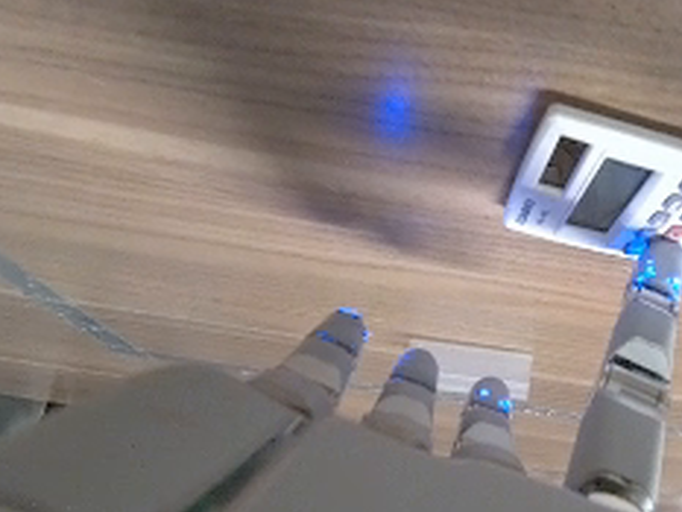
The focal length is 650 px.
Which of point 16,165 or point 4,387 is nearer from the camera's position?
point 16,165

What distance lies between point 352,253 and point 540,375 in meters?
0.148

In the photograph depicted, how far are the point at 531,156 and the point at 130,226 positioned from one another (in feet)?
0.560

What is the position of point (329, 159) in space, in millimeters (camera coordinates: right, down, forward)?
(-1, -25, 199)

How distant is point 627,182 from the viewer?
0.499 ft

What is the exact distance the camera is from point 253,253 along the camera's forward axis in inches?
10.87

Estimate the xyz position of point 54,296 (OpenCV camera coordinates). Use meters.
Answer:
(-0.131, 0.021, 0.388)

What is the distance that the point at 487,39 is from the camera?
0.138 metres

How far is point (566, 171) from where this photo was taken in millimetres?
158

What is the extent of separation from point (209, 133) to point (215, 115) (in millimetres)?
10

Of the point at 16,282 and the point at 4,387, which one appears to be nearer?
the point at 16,282

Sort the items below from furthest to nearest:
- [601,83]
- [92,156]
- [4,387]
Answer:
[4,387] > [92,156] > [601,83]

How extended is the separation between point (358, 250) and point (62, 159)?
9.1cm

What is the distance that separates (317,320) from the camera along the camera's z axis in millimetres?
334

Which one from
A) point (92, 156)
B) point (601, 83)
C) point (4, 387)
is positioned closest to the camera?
point (601, 83)

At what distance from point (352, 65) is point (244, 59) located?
0.026m

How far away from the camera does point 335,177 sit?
20.6 cm

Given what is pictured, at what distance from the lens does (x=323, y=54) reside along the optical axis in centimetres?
15.9

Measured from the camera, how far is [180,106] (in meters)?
0.196

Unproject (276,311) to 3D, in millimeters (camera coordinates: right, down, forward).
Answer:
(-26, 25, 335)

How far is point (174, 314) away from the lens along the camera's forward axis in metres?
0.374

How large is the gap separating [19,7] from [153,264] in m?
0.147
